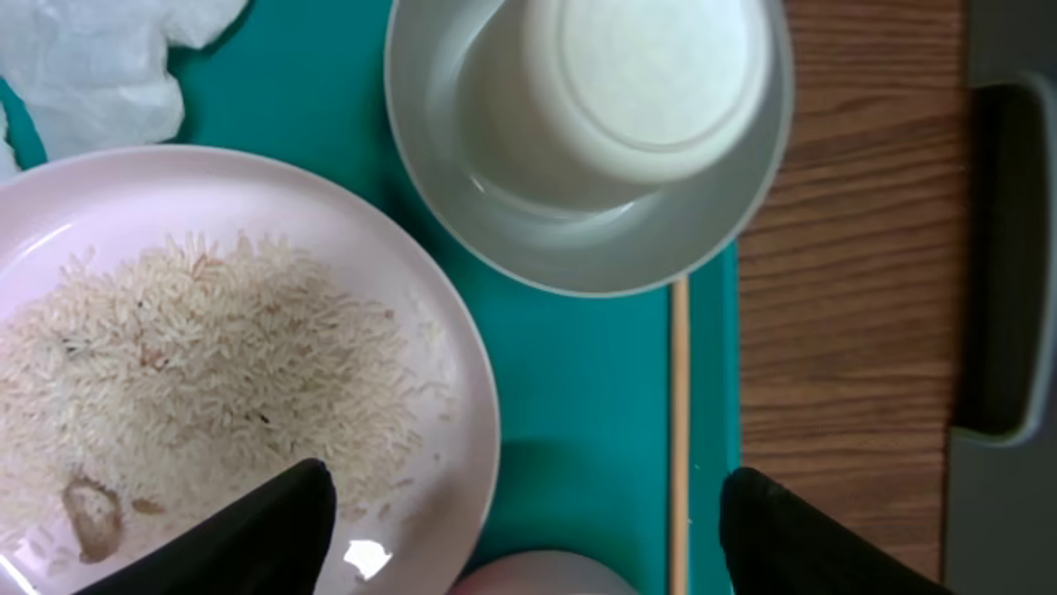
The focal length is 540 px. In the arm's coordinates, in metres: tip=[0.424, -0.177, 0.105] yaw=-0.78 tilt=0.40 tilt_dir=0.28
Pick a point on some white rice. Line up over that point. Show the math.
White rice: pixel (200, 366)
Spot straight below the gripper: (473, 370)
Offset right in the image: about -0.088 m
Offset up in the image: about 0.001 m
Image right, in the arm's axes = (cos(yaw), sin(yaw)) = (cos(-0.78), sin(-0.78)) = (0.711, -0.703)
Image up, in the arm's axes = (-sin(yaw), cos(yaw)) = (0.703, 0.711)
Move = offset right * image right + offset up * image up = -0.088 * (0.711, -0.703) + 0.001 * (0.703, 0.711) = (-0.062, 0.063) m
New position = tip + move = (0.424, -0.177) + (-0.062, 0.063) = (0.362, -0.114) m
Length of the move = sqrt((-0.062)^2 + 0.063^2) = 0.088 m
Lined up before the move (within 0.02 m)? 0.088 >= 0.02, so no
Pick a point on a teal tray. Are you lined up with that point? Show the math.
Teal tray: pixel (284, 85)
Spot straight below the gripper: (473, 370)
Offset right in the image: about -0.060 m
Offset up in the image: about 0.094 m
Image right, in the arm's axes = (cos(yaw), sin(yaw)) = (cos(-0.78), sin(-0.78)) = (0.711, -0.703)
Image up, in the arm's axes = (-sin(yaw), cos(yaw)) = (0.703, 0.711)
Move = offset right * image right + offset up * image up = -0.060 * (0.711, -0.703) + 0.094 * (0.703, 0.711) = (0.023, 0.109) m
New position = tip + move = (0.424, -0.177) + (0.023, 0.109) = (0.447, -0.068) m
Length of the move = sqrt(0.023^2 + 0.109^2) = 0.111 m
Lined up (within 0.02 m)? 0.111 >= 0.02, so no
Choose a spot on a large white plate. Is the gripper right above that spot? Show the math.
Large white plate: pixel (104, 200)
Spot straight below the gripper: (473, 370)
Offset right in the image: about -0.110 m
Offset up in the image: about 0.054 m
Image right, in the arm's axes = (cos(yaw), sin(yaw)) = (cos(-0.78), sin(-0.78)) = (0.711, -0.703)
Image up, in the arm's axes = (-sin(yaw), cos(yaw)) = (0.703, 0.711)
Move = offset right * image right + offset up * image up = -0.110 * (0.711, -0.703) + 0.054 * (0.703, 0.711) = (-0.040, 0.116) m
New position = tip + move = (0.424, -0.177) + (-0.040, 0.116) = (0.384, -0.061) m
Length of the move = sqrt((-0.040)^2 + 0.116^2) = 0.123 m
Lined up (within 0.02 m)? 0.123 >= 0.02, so no
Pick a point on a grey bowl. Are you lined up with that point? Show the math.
Grey bowl: pixel (618, 253)
Spot straight below the gripper: (473, 370)
Offset right in the image: about 0.045 m
Offset up in the image: about 0.040 m
Image right, in the arm's axes = (cos(yaw), sin(yaw)) = (cos(-0.78), sin(-0.78)) = (0.711, -0.703)
Image up, in the arm's axes = (-sin(yaw), cos(yaw)) = (0.703, 0.711)
Move = offset right * image right + offset up * image up = 0.045 * (0.711, -0.703) + 0.040 * (0.703, 0.711) = (0.060, -0.003) m
New position = tip + move = (0.424, -0.177) + (0.060, -0.003) = (0.484, -0.180) m
Length of the move = sqrt(0.060^2 + (-0.003)^2) = 0.060 m
Lined up (within 0.02 m)? 0.060 >= 0.02, so no
